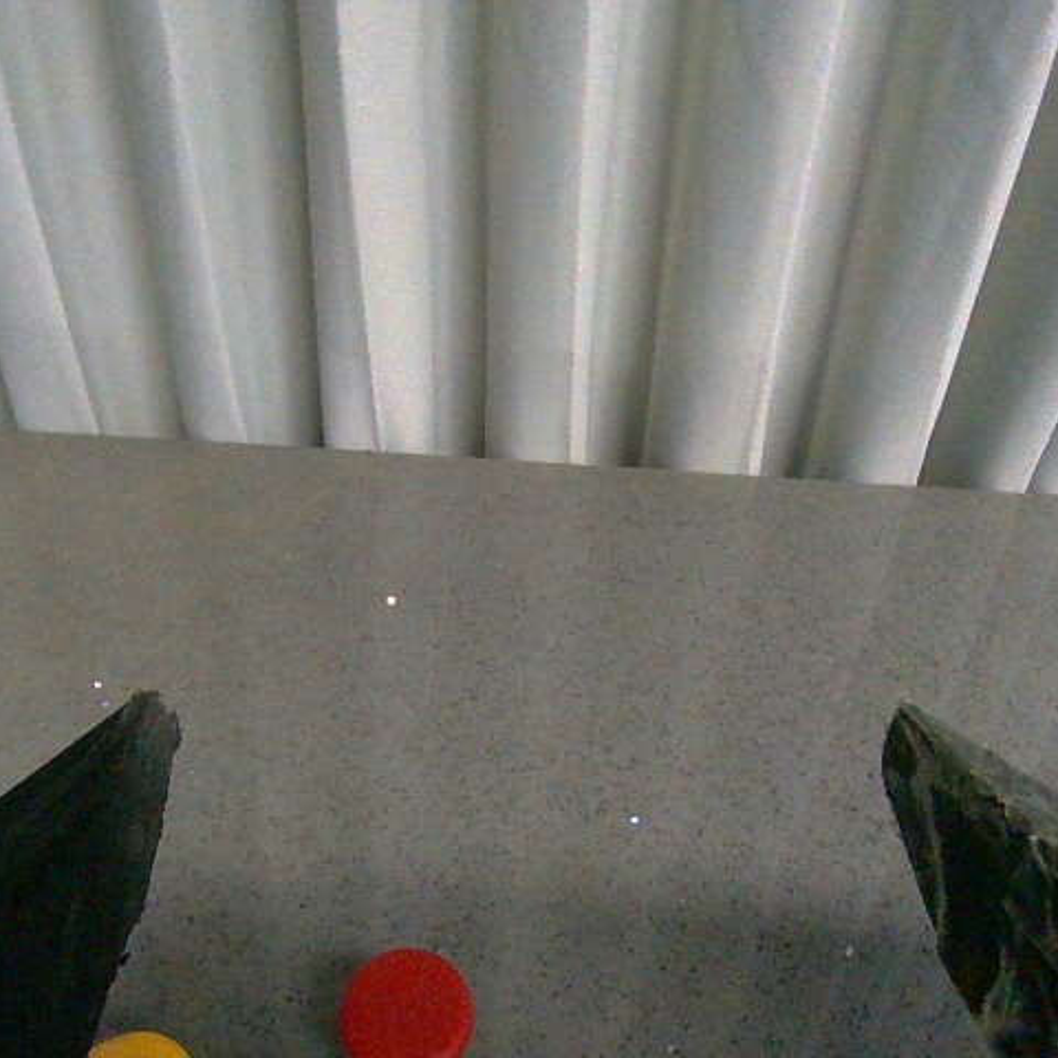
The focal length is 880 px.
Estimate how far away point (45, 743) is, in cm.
44.2
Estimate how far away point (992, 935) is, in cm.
8.1
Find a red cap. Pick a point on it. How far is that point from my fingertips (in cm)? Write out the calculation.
Where the fingertips would meet: at (517, 727), depth: about 10.2 cm
Red cap: at (408, 1003), depth: about 25.1 cm
Forward = object depth - fingertip depth = 25.1 - 10.2 = 14.9 cm
Right of the fingertips: about -1.8 cm
Down from the fingertips: about 11.1 cm
Distance = sqrt(forward^2 + right^2 + down^2) = sqrt(14.9^2 + (-1.8)^2 + 11.1^2) = 18.7 cm
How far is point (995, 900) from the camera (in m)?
0.080
